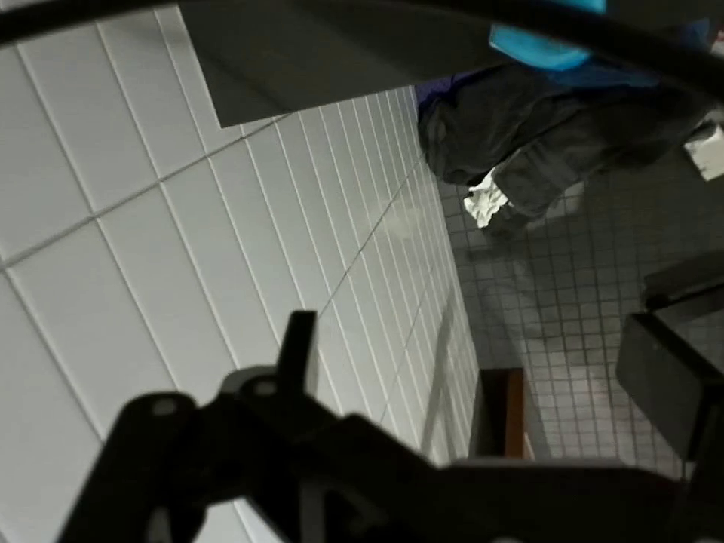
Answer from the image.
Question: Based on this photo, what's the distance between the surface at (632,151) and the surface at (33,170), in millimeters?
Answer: 1324 mm.

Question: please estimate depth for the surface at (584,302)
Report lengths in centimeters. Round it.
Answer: 157 cm.

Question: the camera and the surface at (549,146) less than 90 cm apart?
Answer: No.

